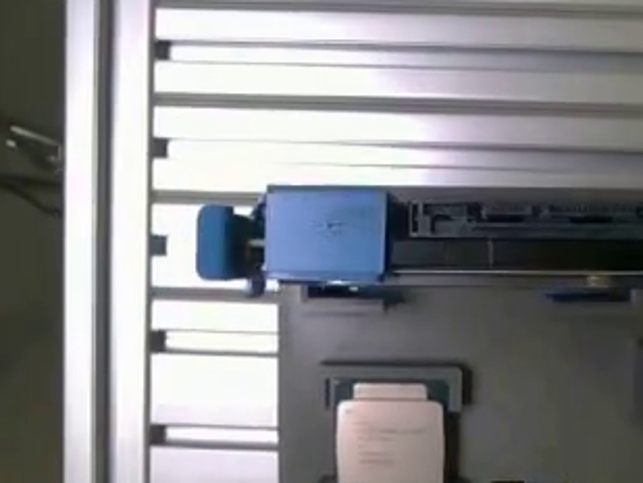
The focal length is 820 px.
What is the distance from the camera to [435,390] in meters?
0.318

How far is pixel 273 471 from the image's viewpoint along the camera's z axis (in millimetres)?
347

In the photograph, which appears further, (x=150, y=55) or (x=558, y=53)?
(x=150, y=55)

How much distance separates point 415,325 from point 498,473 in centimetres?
6.9

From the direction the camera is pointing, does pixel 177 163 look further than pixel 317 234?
Yes

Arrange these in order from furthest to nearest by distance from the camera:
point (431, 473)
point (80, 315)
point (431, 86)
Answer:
1. point (80, 315)
2. point (431, 86)
3. point (431, 473)

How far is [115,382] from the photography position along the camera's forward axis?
363 millimetres

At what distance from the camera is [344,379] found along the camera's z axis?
0.325 metres

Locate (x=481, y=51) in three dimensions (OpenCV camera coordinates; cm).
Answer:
(6.6, -7.8, 33.2)

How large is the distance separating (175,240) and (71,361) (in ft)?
0.219

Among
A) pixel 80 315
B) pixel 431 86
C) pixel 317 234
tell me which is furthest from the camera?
pixel 80 315

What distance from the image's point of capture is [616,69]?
32.2 centimetres

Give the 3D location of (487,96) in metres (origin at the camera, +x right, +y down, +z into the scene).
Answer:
(0.068, -0.059, 0.332)

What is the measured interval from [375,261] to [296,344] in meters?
0.168

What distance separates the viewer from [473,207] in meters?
0.179

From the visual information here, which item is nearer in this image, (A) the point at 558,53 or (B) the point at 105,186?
(A) the point at 558,53

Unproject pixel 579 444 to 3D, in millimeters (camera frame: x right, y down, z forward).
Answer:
(104, 82, 316)

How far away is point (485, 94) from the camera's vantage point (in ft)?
1.089

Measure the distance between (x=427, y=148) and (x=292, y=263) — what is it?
17.0cm

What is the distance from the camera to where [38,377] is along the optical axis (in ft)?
4.061

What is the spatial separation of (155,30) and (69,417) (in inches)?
6.50

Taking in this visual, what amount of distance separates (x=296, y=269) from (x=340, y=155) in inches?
6.68

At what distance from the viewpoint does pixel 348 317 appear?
0.334m
